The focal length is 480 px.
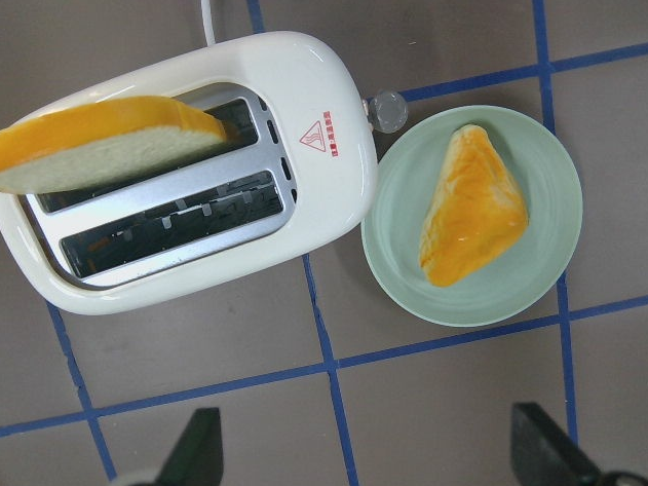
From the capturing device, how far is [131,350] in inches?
18.22

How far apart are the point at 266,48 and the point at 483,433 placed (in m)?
0.43

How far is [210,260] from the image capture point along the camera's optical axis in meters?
0.28

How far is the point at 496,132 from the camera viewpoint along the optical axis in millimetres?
416

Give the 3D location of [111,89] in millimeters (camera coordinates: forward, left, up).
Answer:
(256, 114, 82)

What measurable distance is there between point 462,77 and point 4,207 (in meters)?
0.36

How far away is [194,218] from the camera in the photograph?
30.3 cm

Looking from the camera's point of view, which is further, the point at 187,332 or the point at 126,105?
the point at 187,332

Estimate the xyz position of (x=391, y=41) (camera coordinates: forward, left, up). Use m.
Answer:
(0.407, -0.058, 0.172)

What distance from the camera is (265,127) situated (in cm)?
26.8

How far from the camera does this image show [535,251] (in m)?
0.44

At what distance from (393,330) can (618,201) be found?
24.3cm

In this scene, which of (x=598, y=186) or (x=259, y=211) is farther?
(x=598, y=186)

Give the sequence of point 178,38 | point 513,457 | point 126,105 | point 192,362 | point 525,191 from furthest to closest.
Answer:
point 192,362 > point 525,191 > point 178,38 > point 126,105 > point 513,457

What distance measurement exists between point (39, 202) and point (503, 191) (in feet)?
1.10

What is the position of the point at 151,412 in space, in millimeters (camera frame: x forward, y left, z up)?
(477, 172, -169)

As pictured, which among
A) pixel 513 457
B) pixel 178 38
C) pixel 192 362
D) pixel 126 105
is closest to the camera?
pixel 513 457

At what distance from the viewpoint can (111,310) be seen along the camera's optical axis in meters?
0.29

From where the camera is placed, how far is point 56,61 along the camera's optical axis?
400 mm

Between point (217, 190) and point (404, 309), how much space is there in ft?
0.80

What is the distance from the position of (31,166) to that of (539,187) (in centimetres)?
39.5

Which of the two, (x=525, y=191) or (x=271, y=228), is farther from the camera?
(x=525, y=191)

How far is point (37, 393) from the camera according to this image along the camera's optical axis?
1.539ft
